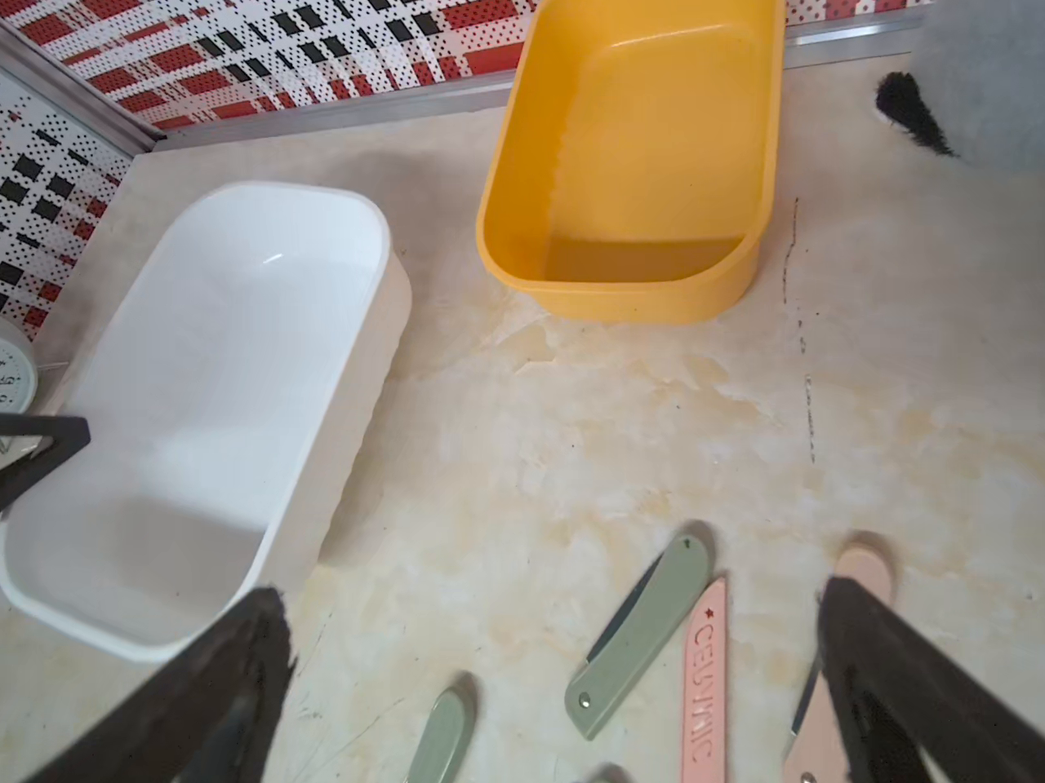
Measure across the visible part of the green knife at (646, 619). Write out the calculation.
Actual size ~ 10.0 cm
Opposite edges: (571, 720), (703, 543)
Apparent size = sqrt((703 - 571)**2 + (720 - 543)**2) = 221 px
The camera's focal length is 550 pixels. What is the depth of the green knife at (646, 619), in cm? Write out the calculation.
Distance = focal length * actual size / apparent size = 550 * 10.0 / 221 = 24.9 cm
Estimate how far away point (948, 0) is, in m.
0.257
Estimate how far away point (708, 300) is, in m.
0.282
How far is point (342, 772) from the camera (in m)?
0.292
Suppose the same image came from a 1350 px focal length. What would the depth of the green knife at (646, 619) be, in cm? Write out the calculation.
Distance = focal length * actual size / apparent size = 1350 * 10.0 / 221 = 61.1 cm
